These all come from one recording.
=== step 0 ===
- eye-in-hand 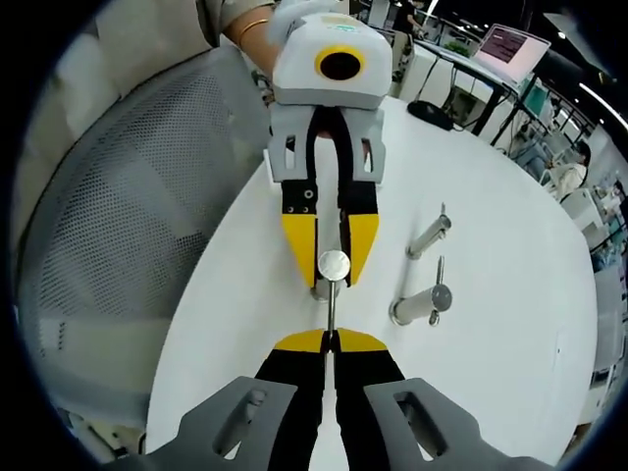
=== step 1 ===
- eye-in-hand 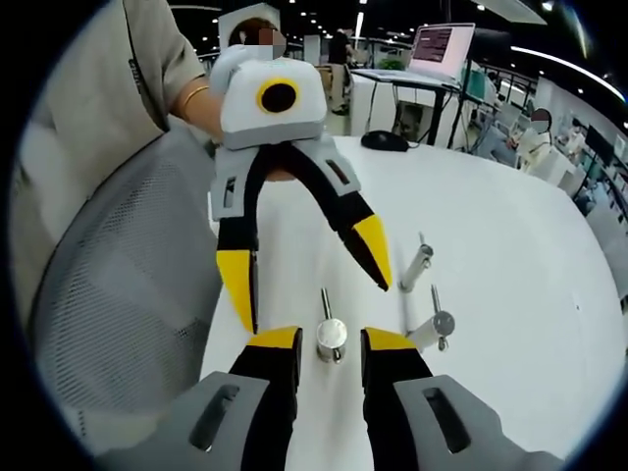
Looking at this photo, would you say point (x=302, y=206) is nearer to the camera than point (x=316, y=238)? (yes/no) No
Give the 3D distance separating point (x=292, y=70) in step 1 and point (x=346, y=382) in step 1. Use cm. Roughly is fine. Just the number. 23
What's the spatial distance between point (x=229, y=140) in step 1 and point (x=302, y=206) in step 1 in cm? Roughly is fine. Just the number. 17
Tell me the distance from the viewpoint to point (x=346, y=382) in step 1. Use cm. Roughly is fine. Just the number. 15
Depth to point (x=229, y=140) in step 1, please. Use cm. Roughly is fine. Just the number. 13
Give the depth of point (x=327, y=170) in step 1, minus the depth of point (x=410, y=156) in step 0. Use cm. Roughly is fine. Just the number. -14
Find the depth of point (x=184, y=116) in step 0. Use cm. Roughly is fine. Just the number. 15
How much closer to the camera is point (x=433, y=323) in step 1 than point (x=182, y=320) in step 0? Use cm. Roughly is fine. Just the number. 3
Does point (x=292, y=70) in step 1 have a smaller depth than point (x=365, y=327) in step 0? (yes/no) Yes
